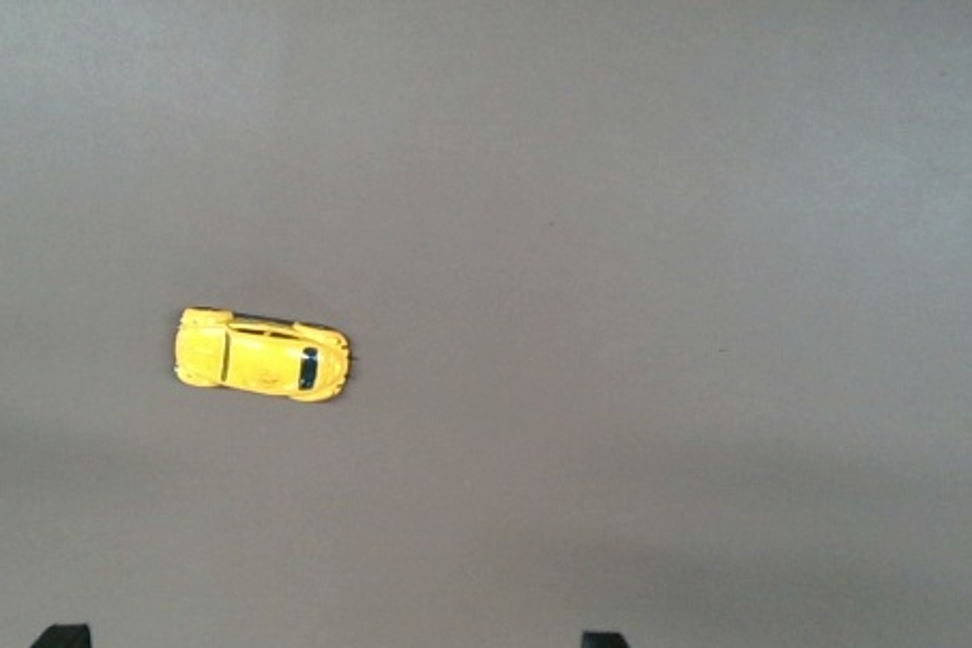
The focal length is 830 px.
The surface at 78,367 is 0.0 centimeters above the table.
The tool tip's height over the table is 36.0 centimeters.
